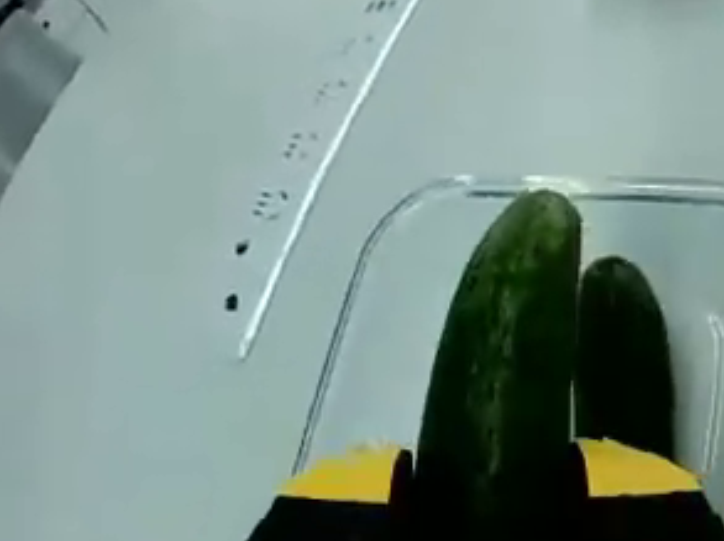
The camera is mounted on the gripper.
the spot at pixel x=621, y=275 depth value (m):
0.154
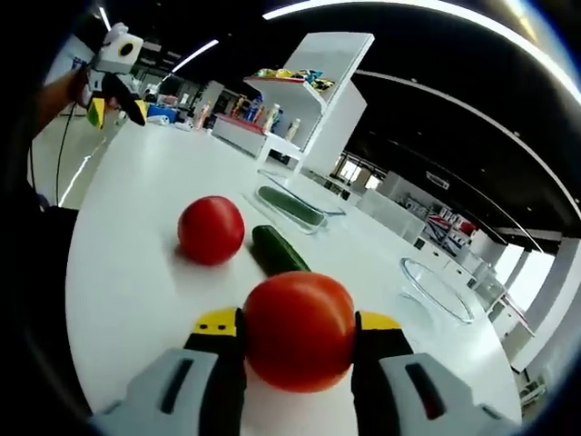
the round bowl at pixel x=436, y=289 depth value (m):
0.281
